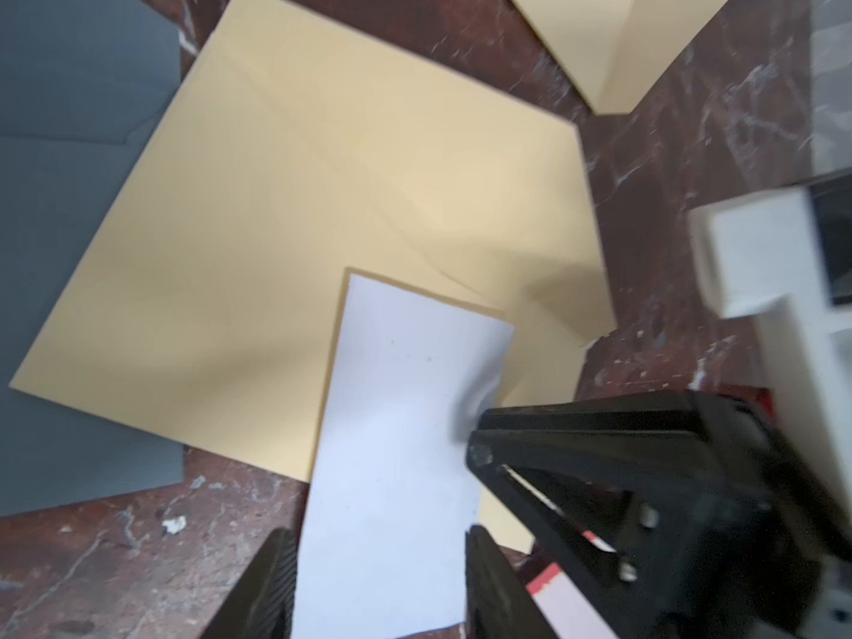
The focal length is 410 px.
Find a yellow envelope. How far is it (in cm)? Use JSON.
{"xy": [330, 158], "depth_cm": 14.7}
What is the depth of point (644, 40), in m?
0.233
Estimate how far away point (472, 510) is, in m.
0.186
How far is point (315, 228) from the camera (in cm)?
14.5
